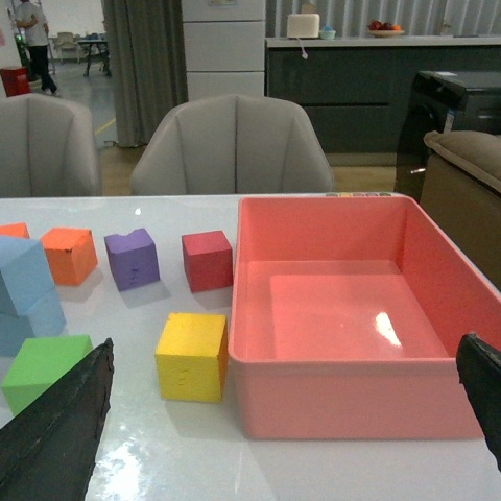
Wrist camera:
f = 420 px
Per the end effector's camera, does it need to go up or down to point at the red bin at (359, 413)?
=> Down.
If we only count the gripper's forward direction, how far is the red bin from the fingertips? Round it.
=> About 0.16 m.
Which way, and how far, should the hand shift sideways to be centered on the red bin? Round it.
=> Right: 0.10 m.
